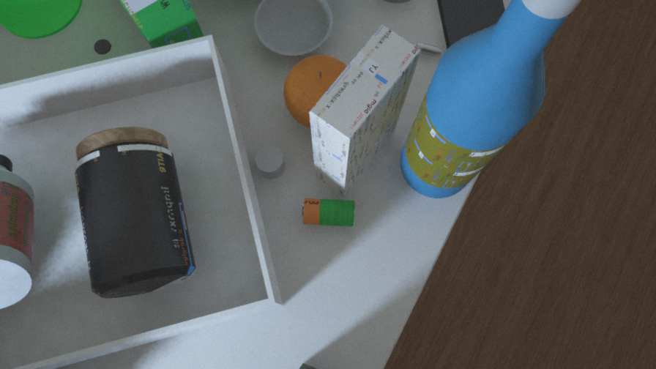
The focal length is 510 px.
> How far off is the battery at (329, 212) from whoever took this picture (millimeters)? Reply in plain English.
It's 492mm away.
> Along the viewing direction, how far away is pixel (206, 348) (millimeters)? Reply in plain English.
Somewhere near 484mm.
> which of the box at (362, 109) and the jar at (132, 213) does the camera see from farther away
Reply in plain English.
The jar, it's more distant.
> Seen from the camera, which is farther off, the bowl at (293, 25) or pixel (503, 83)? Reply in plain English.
The bowl at (293, 25) is deeper.
